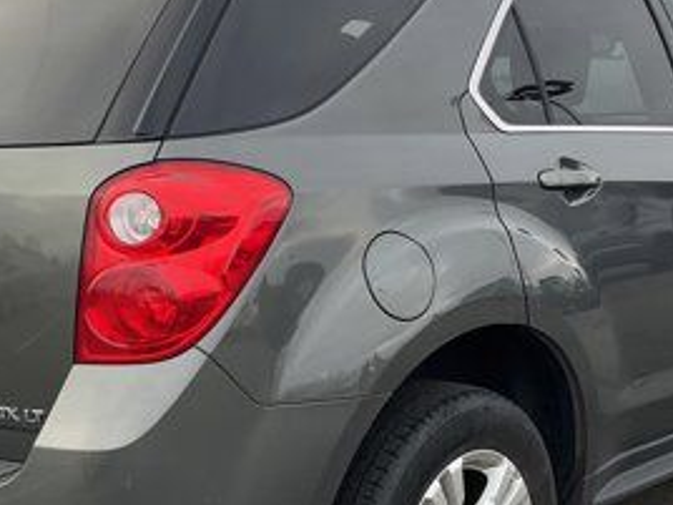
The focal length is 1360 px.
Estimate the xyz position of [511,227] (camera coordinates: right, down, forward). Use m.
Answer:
(0.38, -0.05, 2.95)

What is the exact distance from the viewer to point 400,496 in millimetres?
2699

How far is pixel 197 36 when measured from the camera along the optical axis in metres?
2.61

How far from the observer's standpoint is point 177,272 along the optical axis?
2.41m

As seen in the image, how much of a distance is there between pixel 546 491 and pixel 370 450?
59cm

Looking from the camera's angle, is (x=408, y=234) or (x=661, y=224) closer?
(x=408, y=234)

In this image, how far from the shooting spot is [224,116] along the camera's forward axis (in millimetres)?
2558

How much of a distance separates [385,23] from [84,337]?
99 cm

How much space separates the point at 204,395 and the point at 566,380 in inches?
43.1

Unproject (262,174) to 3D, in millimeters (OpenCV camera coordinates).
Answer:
(-136, -143, 2517)

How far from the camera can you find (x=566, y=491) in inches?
130

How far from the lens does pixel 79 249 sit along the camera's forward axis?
2.44 m

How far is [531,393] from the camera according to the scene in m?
3.25

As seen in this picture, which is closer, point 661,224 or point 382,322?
point 382,322

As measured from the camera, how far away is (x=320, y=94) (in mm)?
2731

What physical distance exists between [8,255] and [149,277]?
291 millimetres

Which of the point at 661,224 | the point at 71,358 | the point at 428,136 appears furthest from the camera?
the point at 661,224

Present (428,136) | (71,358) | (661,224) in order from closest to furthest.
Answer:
(71,358), (428,136), (661,224)

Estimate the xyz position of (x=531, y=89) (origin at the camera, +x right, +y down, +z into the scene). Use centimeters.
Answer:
(46, -38, 322)

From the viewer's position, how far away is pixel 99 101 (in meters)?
2.58

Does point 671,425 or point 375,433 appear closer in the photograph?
point 375,433

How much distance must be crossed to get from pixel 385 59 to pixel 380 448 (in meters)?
0.82

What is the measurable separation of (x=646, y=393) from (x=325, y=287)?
1.21 meters
